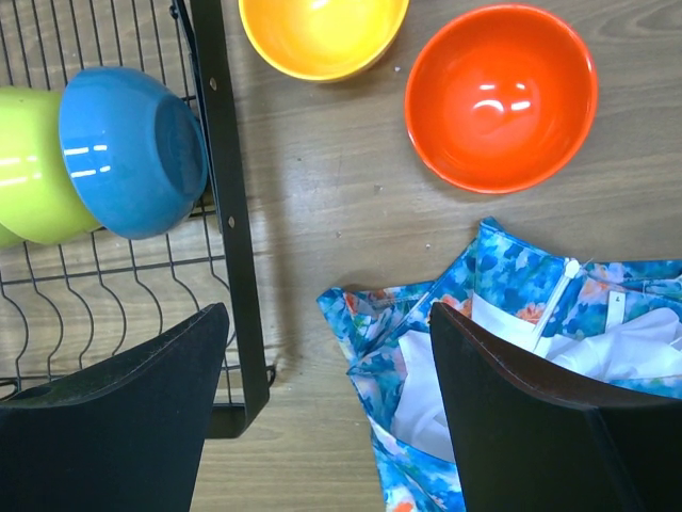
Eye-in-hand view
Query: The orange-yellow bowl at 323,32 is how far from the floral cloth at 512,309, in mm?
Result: Approx. 236mm
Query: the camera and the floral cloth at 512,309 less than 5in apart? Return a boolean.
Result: False
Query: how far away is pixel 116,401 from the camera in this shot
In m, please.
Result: Approx. 0.077m
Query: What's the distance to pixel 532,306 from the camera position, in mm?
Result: Approx. 263mm
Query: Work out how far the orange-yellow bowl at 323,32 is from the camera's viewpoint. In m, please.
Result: Approx. 0.304m
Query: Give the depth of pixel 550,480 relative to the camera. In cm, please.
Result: Approx. 6.5cm
